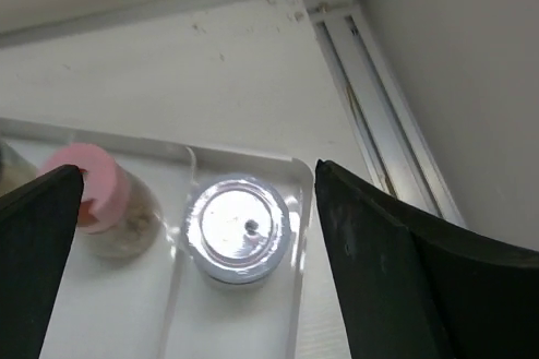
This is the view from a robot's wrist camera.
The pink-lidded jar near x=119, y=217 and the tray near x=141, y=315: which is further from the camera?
The tray, by depth.
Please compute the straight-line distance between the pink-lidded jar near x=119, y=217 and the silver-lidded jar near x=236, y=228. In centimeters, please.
Close to 7.1 centimeters.
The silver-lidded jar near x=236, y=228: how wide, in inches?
My estimate is 2.3 inches.
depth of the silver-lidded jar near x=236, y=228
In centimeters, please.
Roughly 23.8 centimeters.
